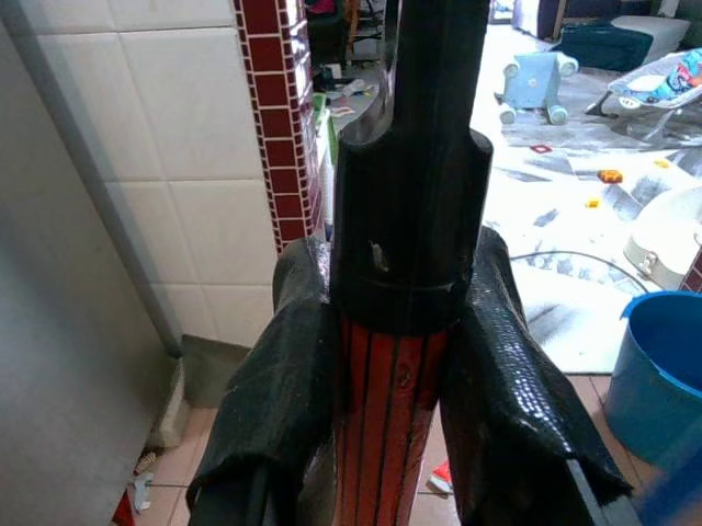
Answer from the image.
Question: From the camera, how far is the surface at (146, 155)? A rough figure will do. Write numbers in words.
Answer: Seven hundred fifty-one millimetres

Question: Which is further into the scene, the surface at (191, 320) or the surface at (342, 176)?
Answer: The surface at (191, 320)

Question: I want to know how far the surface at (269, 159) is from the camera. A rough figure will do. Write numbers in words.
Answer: Seven hundred thirty-two millimetres

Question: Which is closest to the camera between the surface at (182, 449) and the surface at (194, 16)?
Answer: The surface at (194, 16)

